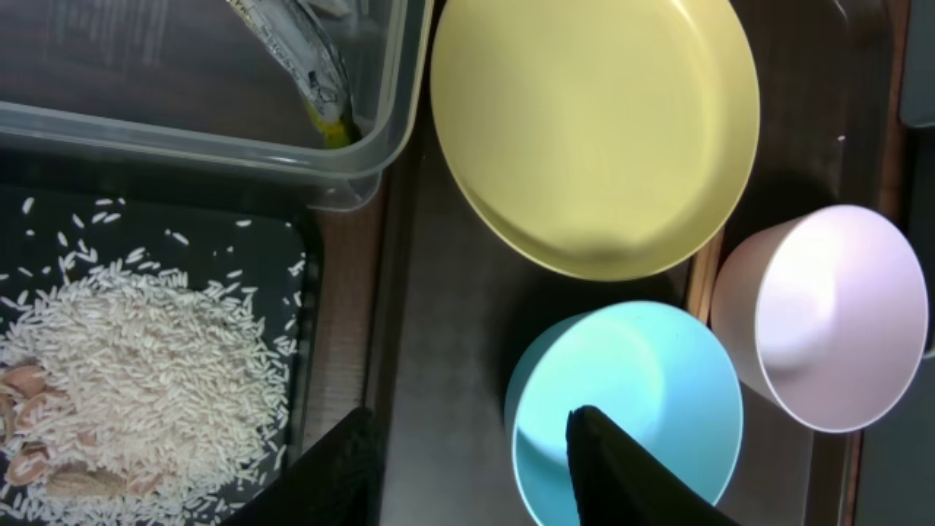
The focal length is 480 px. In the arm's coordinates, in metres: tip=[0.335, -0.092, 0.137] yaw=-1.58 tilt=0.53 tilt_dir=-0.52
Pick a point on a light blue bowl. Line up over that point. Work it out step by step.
Light blue bowl: at (631, 360)
Going straight down, the gripper lands at: (388, 334)
Error right in the image ≈ 0.131 m
Error up in the image ≈ -0.018 m
Image right, in the arm's axes = (cos(yaw), sin(yaw)) = (cos(-1.58), sin(-1.58)) = (-0.009, -1.000)
Image up, in the arm's axes = (-sin(yaw), cos(yaw)) = (1.000, -0.009)
Move = error right × image right + error up × image up = 0.131 × (-0.009, -1.000) + (-0.018) × (1.000, -0.009) = (-0.019, -0.131) m
Goal = tip + move = (0.335, -0.092) + (-0.019, -0.131) = (0.316, -0.223) m
Length of the move = √((-0.019)² + (-0.131)²) = 0.132 m
Lined up before the move (within 0.02 m)? 0.132 ≥ 0.02, so no
